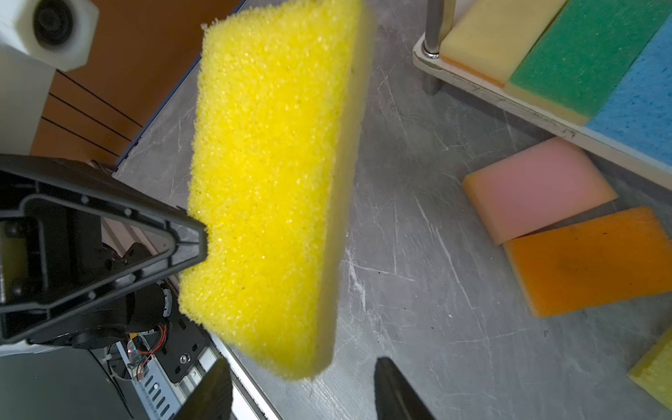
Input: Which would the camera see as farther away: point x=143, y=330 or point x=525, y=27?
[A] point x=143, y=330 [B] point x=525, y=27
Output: [A]
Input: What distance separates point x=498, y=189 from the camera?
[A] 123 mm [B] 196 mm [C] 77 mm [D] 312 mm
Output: [D]
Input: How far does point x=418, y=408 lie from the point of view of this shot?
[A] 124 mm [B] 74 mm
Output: [B]
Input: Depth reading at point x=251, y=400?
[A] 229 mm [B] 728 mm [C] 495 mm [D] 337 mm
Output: [D]
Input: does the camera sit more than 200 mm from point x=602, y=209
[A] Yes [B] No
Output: [A]
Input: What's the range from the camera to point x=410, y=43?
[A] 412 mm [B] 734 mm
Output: [A]
